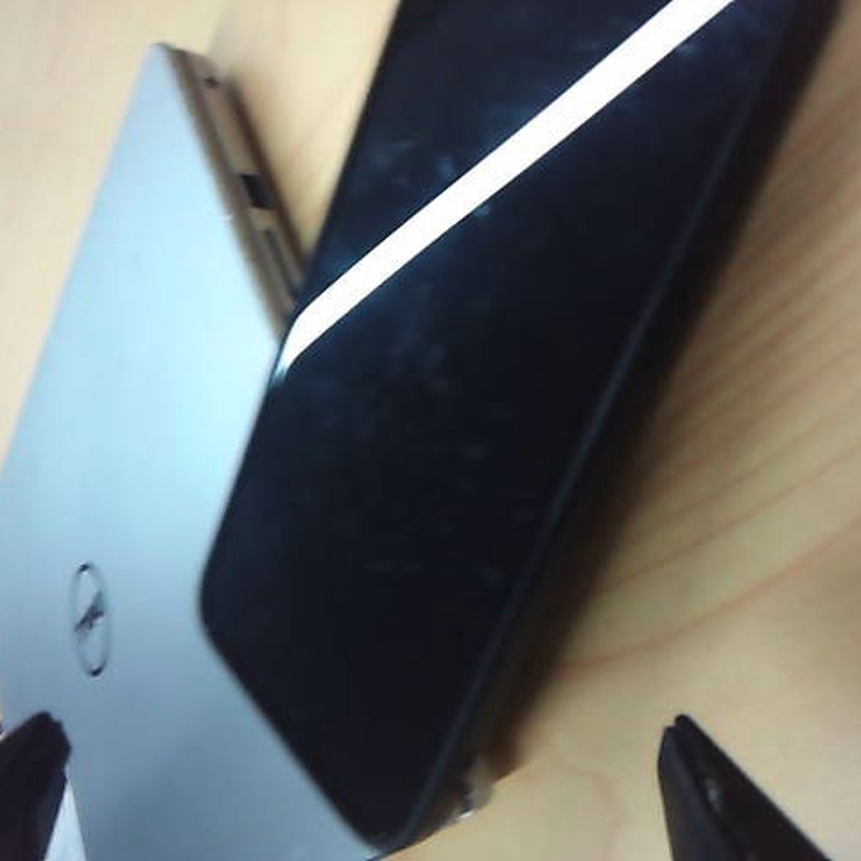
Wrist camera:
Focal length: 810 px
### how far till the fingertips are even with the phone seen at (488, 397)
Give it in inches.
That'd be 2.1 inches.

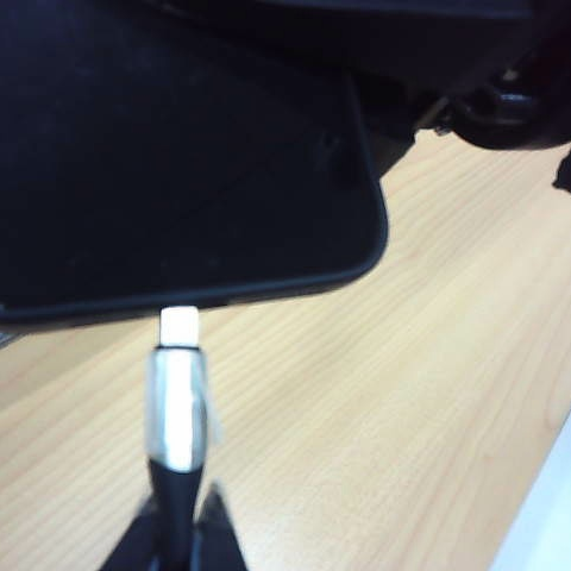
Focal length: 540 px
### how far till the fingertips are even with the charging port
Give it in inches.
That'd be 0.4 inches.

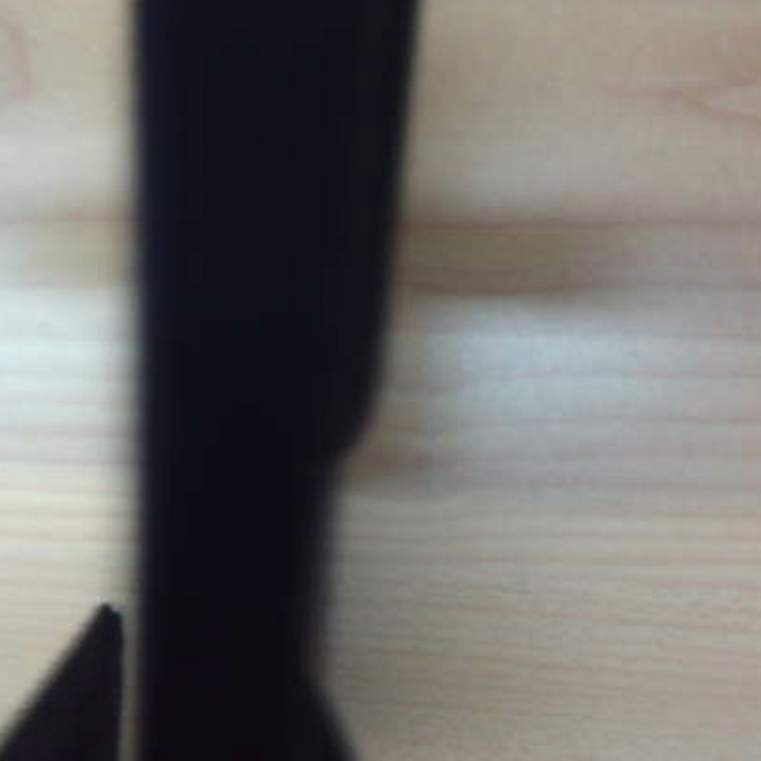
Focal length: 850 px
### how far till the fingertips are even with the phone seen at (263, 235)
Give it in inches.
That'd be 1.7 inches.

